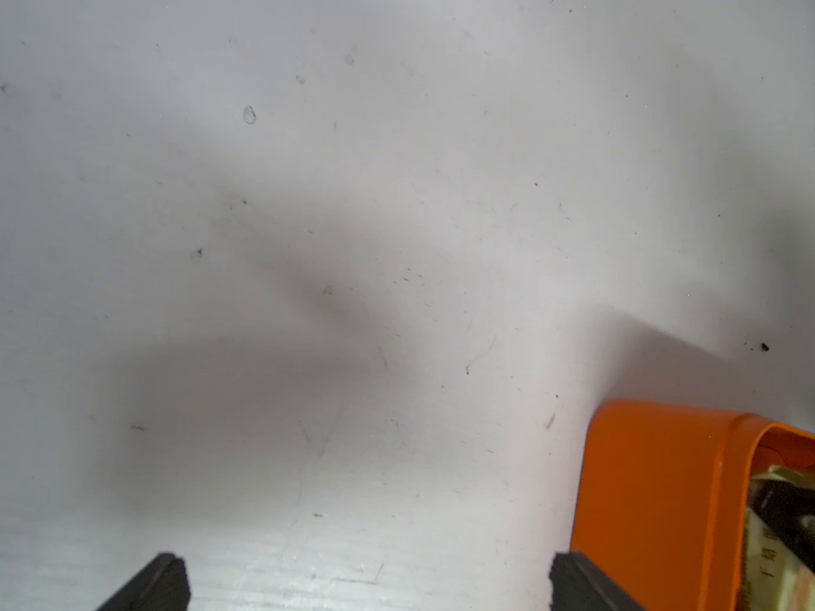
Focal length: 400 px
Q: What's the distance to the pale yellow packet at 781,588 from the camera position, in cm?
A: 16.6 centimeters
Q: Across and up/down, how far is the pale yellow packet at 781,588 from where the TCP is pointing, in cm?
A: right: 17.2 centimeters / down: 7.2 centimeters
